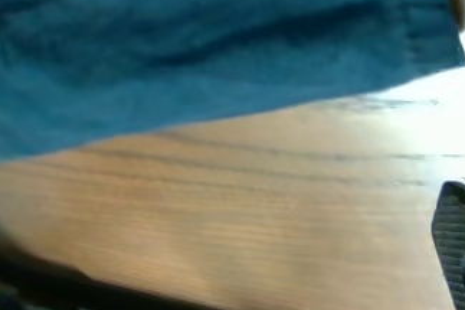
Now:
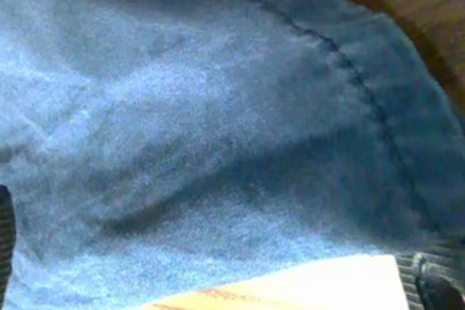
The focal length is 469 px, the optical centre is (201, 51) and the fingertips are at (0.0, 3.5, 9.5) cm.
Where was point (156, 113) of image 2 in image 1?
out of view
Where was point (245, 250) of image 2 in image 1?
[281, 77]
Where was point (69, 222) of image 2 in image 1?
[110, 57]
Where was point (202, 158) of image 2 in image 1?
[249, 13]
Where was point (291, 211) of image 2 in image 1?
[325, 50]
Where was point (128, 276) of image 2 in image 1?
[164, 99]
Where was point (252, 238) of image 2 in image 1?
[289, 68]
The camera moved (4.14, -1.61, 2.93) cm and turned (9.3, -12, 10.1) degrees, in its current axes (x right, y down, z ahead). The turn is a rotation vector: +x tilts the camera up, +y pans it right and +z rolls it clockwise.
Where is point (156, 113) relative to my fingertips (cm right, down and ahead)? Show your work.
Match in image 1: out of view, so can't triangulate
Depth ≈ 10.2 cm
Right of the camera = (x - centre x) · depth / focal length = (156 - 201) · 10.2 / 469 = -1.0 cm
Down from the camera = (y - centre y) · depth / focal length = (113 - 51) · 10.2 / 469 = 1.3 cm
From the fingertips = (right, down, depth) - fingertips = (-1.0, 1.3, 10.2) - (0.0, 3.5, 9.5) = (-1.0, -2.2, 0.7) cm
Between the fingers? no
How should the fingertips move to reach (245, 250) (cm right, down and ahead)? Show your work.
Match in image 1: (281, 77)
Lens distortion: small
Corrected for the turn = (281, 77) rotated by (-9.3, 12, -10.1) degrees = (401, 134)
Disparity in x = 401 - 245 = 156 px
Pixels from centre = 401 - 201 = 200 px
Depth = (focal length · move right - pixels from centre · move ahead) / disparity = (469 · 4.14 - 200 · 2.93) / 156 = (1941.66 - 586) / 156 = 1355.66 / 156 = 8.7 cm
Right of the camera = (x - centre x) · depth / focal length = (245 - 201) · 8.7 / 469 = 0.8 cm
Down from the camera = (y - centre y) · depth / focal length = (250 - 51) · 8.7 / 469 = 3.7 cm
From the fingertips = (right, down, depth) - fingertips = (0.8, 3.7, 8.7) - (0.0, 3.5, 9.5) = (0.8, 0.2, -0.8) cm
Between the fingers? yes
